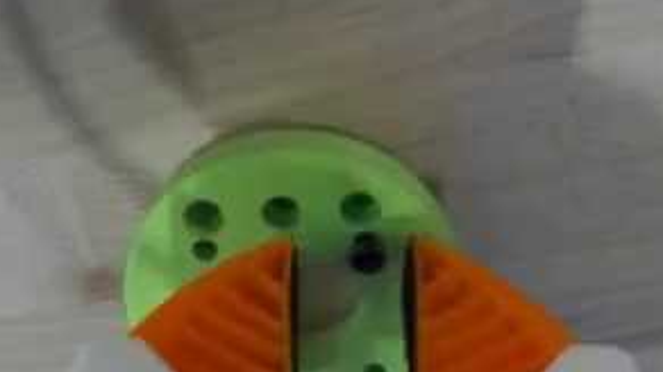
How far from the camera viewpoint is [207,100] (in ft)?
0.699

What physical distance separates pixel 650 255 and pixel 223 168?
0.118 metres

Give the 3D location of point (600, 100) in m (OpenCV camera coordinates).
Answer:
(0.067, -0.021, 0.208)

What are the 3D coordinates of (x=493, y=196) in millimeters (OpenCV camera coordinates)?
(43, 3, 220)

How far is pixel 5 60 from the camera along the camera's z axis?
8.30 inches

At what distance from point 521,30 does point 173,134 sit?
0.091m

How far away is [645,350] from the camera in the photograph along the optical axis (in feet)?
0.779

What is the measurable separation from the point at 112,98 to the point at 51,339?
80 millimetres

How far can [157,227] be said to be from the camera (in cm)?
20.6

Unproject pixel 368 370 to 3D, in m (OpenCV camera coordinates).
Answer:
(0.010, 0.051, 0.226)

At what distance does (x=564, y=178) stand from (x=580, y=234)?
0.70 inches

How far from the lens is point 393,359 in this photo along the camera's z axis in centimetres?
22.2

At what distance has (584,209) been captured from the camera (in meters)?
0.220

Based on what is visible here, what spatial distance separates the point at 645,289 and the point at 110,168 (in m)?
0.150

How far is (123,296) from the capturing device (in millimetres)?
238

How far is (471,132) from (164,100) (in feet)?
0.258

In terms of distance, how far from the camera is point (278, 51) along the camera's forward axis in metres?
0.207

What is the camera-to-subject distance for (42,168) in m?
0.223
